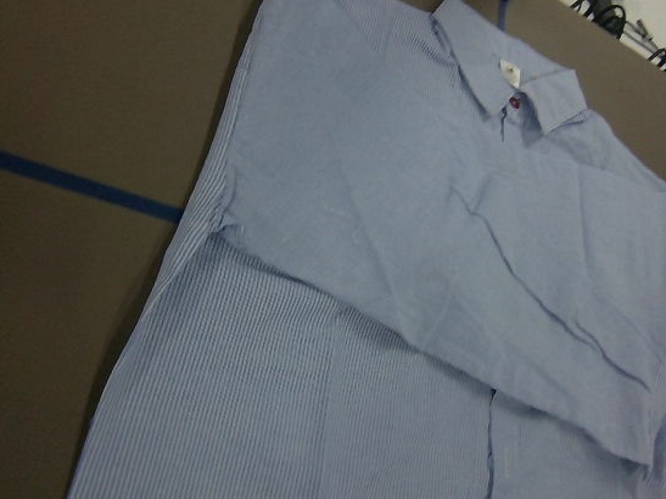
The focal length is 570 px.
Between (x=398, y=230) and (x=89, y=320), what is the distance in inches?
8.33

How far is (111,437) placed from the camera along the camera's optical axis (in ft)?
0.94

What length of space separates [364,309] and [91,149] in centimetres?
19.2

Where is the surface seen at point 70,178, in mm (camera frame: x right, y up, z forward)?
(-144, 39, 312)

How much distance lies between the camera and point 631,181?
58.6 cm

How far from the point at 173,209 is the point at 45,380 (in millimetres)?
114

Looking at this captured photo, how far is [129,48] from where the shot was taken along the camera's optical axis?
0.35m

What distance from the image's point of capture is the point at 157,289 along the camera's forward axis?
11.92 inches

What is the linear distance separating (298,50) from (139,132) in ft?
0.45

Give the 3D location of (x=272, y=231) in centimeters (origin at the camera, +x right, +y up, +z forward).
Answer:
(-3.8, 1.1, 35.5)

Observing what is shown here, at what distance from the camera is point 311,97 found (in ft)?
1.33

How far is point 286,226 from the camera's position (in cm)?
36.1

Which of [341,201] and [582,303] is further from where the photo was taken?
[582,303]

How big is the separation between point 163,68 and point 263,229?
121 mm

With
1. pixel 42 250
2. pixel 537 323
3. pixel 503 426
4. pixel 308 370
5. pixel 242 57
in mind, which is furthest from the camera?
pixel 537 323

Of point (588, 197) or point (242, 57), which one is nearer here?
point (242, 57)

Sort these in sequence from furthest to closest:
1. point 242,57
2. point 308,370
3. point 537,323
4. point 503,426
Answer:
point 537,323 > point 503,426 > point 242,57 > point 308,370

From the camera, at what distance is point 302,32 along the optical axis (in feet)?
1.36

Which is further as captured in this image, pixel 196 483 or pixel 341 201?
pixel 341 201

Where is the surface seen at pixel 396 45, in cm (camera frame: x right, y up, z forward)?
(5.3, 17.0, 46.7)

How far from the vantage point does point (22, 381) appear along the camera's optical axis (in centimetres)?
27.6

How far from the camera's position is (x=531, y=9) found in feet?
1.93

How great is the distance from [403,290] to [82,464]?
0.722 feet
